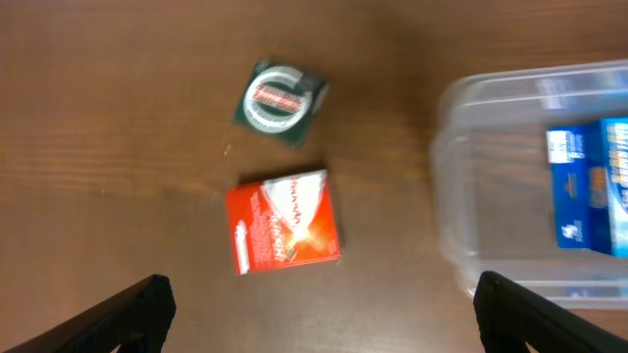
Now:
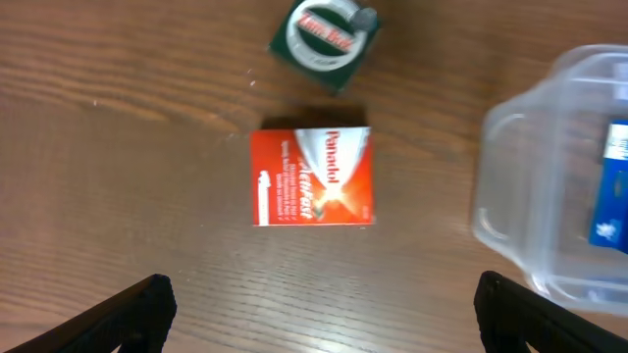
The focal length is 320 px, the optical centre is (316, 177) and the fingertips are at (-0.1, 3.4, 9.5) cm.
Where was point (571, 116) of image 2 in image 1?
[501, 131]
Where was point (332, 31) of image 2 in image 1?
[281, 98]
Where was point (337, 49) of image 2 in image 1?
[287, 112]
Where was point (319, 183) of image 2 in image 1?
[286, 228]
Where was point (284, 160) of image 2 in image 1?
[254, 212]
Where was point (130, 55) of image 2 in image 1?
[127, 146]
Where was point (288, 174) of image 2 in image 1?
[260, 223]
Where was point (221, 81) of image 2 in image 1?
[200, 155]
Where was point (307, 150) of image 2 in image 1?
[273, 200]
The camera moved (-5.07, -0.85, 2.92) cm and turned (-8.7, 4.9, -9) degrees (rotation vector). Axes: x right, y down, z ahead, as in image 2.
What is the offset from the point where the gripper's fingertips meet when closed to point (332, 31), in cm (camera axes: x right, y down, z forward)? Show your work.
Same point in image 1: (281, 98)
Lens distortion: small
Without the rotation = (281, 98) rotated by (8.7, -4.9, 9) degrees = (268, 36)
Disparity in x = 268 − 332 = -64 px
Pixels from centre = 268 − 316 = -48 px
Depth = (focal length × move right − pixels from centre × move ahead) ÷ disparity = (320 × (-5.07) − (-48) × 2.92) ÷ (-64) = (-1622.4 − (-140.16)) ÷ (-64) = -1482.24 ÷ (-64) = 23.2 cm
Right of the camera = (x − centre x) × depth ÷ focal length = (332 − 316) × 23.2 ÷ 320 = 1.2 cm
Down from the camera = (y − centre y) × depth ÷ focal length = (31 − 177) × 23.2 ÷ 320 = -10.6 cm
From the fingertips = (right, down, depth) − fingertips = (1.2, -10.6, 23.2) − (-0.1, 3.4, 9.5) = (1.3, -14.0, 13.7) cm
Between the fingers? no
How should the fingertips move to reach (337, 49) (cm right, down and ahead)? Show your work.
Same point in image 1: (287, 112)
Lens distortion: small
Without the rotation = (287, 112) rotated by (8.7, -4.9, 9) degrees = (272, 52)
Disparity in x = 272 − 337 = -65 px
Pixels from centre = 272 − 316 = -44 px
Depth = (focal length × move right − pixels from centre × move ahead) ÷ disparity = (320 × (-5.07) − (-44) × 2.92) ÷ (-65) = (-1622.4 − (-128.48)) ÷ (-65) = -1493.92 ÷ (-65) = 23.0 cm
Right of the camera = (x − centre x) × depth ÷ focal length = (337 − 316) × 23.0 ÷ 320 = 1.5 cm
Down from the camera = (y − centre y) × depth ÷ focal length = (49 − 177) × 23.0 ÷ 320 = -9.2 cm
From the fingertips = (right, down, depth) − fingertips = (1.5, -9.2, 23.0) − (-0.1, 3.4, 9.5) = (1.6, -12.6, 13.5) cm
Between the fingers? no
